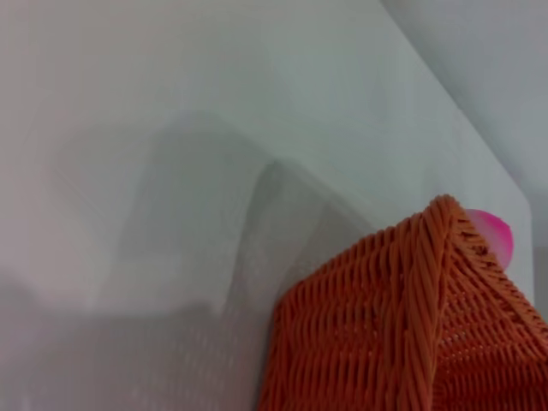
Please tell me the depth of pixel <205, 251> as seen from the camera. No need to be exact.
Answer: 226mm
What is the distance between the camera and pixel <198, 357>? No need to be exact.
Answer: 213mm
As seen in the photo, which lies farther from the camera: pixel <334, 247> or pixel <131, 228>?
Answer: pixel <334, 247>
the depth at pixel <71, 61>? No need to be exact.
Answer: 192mm
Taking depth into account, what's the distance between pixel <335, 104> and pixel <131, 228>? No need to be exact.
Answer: 181mm
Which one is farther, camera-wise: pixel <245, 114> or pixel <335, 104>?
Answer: pixel <335, 104>
